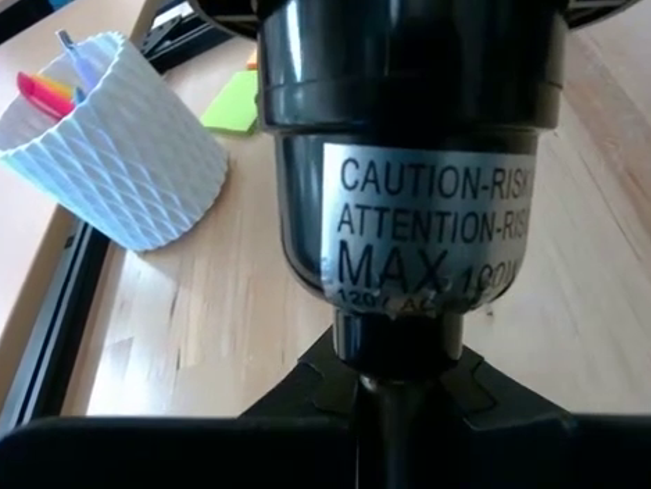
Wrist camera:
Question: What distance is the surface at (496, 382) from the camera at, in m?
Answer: About 0.066 m.

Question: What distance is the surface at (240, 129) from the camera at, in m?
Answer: About 0.402 m.

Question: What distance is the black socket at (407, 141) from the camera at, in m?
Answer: About 0.059 m.

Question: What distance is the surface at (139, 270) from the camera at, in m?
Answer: About 0.364 m.

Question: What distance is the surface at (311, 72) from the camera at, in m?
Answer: About 0.062 m.

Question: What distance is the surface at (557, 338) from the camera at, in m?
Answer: About 0.202 m.

